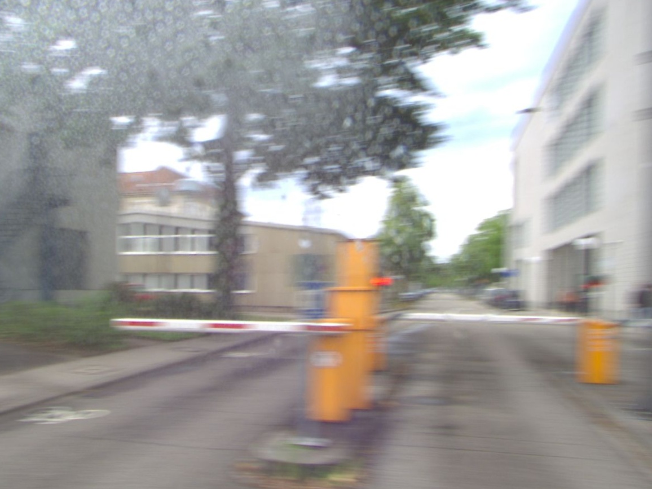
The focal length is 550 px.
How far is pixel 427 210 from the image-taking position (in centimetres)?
4969

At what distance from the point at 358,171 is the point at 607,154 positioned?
1757 centimetres

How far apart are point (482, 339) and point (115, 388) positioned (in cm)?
1215

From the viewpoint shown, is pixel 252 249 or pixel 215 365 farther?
pixel 252 249

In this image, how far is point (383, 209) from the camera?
48.3 metres

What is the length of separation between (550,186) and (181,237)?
29892mm

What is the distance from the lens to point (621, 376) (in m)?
10.4

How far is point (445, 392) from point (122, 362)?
5.79m

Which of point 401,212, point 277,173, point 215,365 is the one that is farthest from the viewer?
point 401,212

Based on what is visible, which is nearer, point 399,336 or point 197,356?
point 197,356

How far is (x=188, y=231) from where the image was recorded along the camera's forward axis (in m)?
37.7

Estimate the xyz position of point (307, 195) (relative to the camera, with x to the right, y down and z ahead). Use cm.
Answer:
(-82, -197, 2371)

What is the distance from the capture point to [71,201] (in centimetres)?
1874

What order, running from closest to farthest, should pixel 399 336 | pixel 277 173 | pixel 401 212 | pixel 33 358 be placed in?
pixel 33 358 → pixel 399 336 → pixel 277 173 → pixel 401 212

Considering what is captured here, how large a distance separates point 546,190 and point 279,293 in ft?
86.5

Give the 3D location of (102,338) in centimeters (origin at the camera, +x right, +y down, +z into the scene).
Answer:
(-472, 189, 1116)

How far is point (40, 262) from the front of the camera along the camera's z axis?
748 inches

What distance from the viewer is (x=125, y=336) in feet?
40.0

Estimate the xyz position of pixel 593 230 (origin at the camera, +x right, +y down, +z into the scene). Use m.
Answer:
(15.27, -0.69, 34.23)

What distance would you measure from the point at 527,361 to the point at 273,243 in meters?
25.3

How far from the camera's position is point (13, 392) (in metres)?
6.92

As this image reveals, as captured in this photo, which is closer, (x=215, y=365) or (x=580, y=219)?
(x=215, y=365)

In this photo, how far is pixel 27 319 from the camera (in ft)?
35.3
